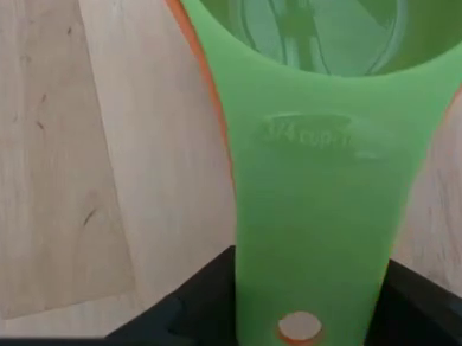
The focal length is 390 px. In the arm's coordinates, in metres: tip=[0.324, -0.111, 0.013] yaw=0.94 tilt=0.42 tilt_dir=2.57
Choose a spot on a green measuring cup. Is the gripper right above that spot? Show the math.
Green measuring cup: pixel (339, 57)
Spot straight below the gripper: (294, 259)
Offset right in the image ≈ 0.014 m
Offset up in the image ≈ 0.059 m
Image right, in the arm's axes = (cos(yaw), sin(yaw)) = (cos(0.94), sin(0.94)) = (0.590, 0.808)
Image up, in the arm's axes = (-sin(yaw), cos(yaw)) = (-0.808, 0.590)
Move = offset right × image right + offset up × image up = 0.014 × (0.590, 0.808) + 0.059 × (-0.808, 0.590) = (-0.039, 0.046) m
New position = tip + move = (0.324, -0.111) + (-0.039, 0.046) = (0.285, -0.065) m
Length of the move = √((-0.039)² + 0.046²) = 0.060 m
Lined up (within 0.02 m)? 0.060 ≥ 0.02, so no
